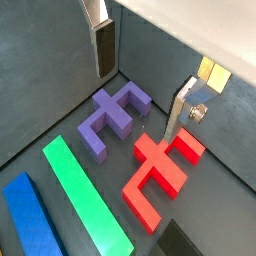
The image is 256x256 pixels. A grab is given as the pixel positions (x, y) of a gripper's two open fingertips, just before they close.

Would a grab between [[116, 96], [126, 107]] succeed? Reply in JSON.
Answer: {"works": true}

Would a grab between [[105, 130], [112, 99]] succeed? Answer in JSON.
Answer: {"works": true}

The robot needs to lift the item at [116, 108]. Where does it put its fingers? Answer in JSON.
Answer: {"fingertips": [[107, 134], [128, 113]]}

